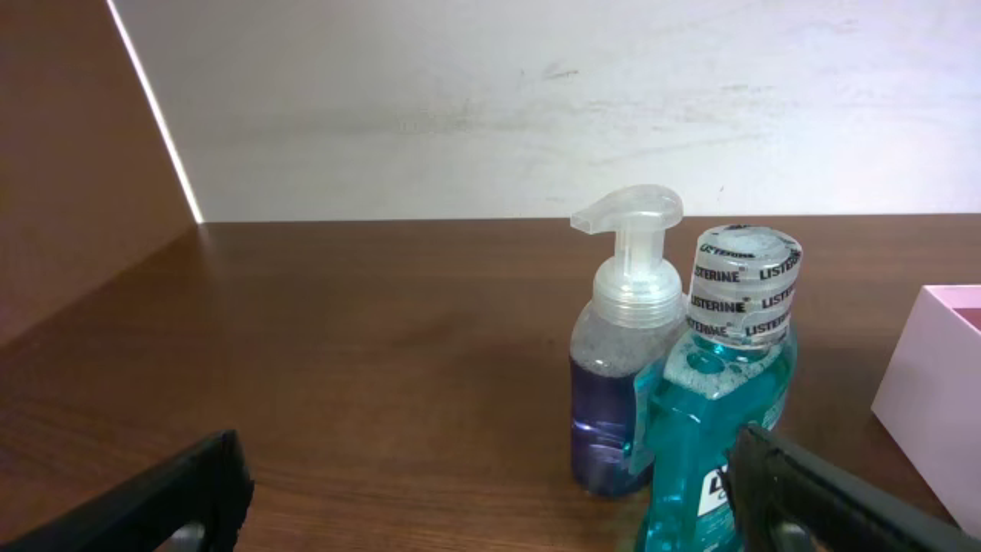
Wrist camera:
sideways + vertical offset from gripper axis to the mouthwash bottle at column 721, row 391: Shift 0.075m to the right and 0.032m down.
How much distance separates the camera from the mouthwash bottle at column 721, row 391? It's about 0.161m away.
